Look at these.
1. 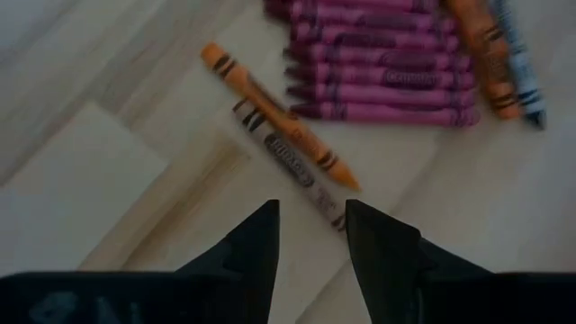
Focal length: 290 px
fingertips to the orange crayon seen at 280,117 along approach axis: 3.1 centimeters
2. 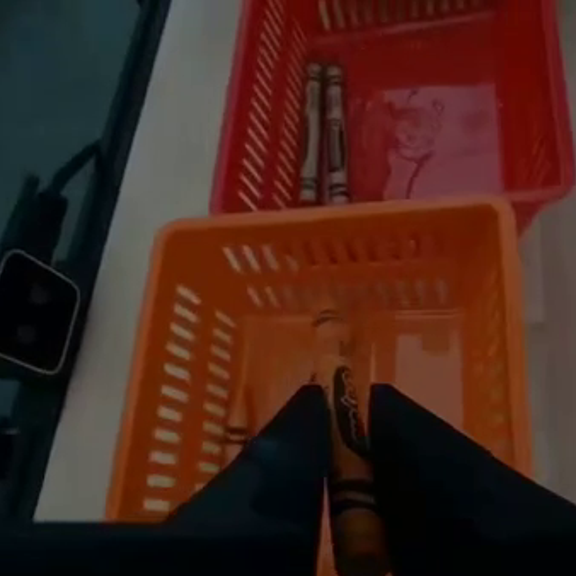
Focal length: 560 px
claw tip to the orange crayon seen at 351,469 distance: 2.5 centimeters
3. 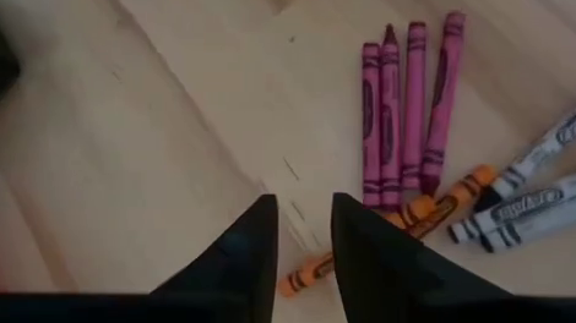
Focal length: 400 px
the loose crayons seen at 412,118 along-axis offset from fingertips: 8.4 centimeters
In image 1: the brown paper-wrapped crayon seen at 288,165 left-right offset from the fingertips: Left by 1.1 centimeters
